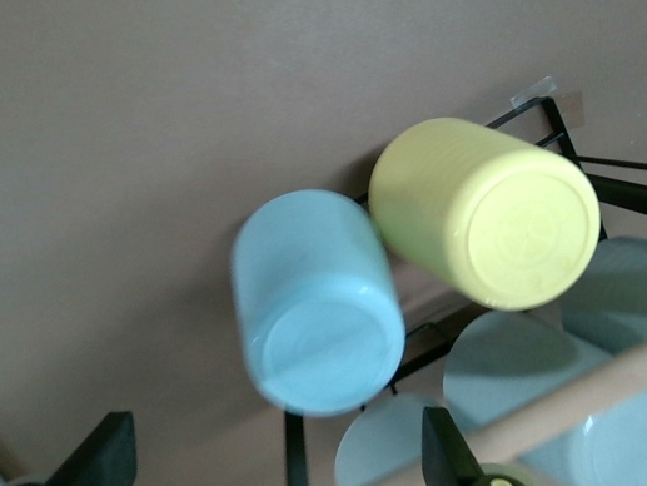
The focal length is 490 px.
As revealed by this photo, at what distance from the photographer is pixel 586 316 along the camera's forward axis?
249mm

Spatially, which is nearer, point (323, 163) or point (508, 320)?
point (508, 320)

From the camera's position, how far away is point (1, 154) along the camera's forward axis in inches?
11.43

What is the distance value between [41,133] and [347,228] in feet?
0.686

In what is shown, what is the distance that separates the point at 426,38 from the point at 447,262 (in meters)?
0.188

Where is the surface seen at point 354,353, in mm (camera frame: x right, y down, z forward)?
(11, 40, 175)

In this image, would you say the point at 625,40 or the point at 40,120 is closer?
the point at 40,120

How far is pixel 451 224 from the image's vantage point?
0.546ft

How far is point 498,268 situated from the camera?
0.169 metres

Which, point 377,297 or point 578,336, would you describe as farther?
point 578,336

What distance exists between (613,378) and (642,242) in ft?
0.376

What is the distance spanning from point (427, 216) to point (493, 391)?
4.13 inches

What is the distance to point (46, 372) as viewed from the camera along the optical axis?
1.082ft

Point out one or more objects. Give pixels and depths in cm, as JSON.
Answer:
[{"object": "rod", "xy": [607, 387], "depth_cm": 17.2}, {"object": "light blue cup", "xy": [315, 303], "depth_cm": 16.8}, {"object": "yellow cup", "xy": [482, 212], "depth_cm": 16.3}, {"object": "rack", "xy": [297, 471], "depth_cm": 21.4}]

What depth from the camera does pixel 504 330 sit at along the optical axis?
256 millimetres

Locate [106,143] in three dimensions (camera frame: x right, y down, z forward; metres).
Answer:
(-0.135, -0.062, 0.296)

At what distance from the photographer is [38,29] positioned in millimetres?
275

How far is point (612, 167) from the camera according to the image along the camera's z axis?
337mm
